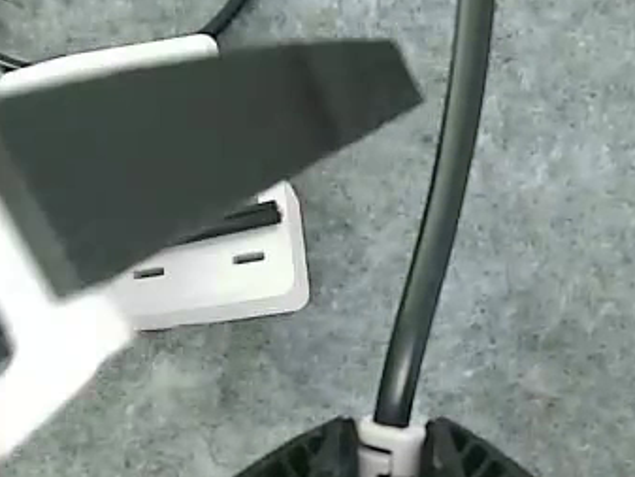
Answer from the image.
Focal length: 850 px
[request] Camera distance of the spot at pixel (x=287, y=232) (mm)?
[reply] 191 millimeters
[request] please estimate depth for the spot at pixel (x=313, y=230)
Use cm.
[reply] 21 centimeters
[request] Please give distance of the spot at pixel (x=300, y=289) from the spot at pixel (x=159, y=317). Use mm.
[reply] 31 millimeters
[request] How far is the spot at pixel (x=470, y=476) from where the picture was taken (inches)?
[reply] 5 inches
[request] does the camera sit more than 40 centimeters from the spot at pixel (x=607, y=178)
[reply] no
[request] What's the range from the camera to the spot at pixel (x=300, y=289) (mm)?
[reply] 193 millimeters
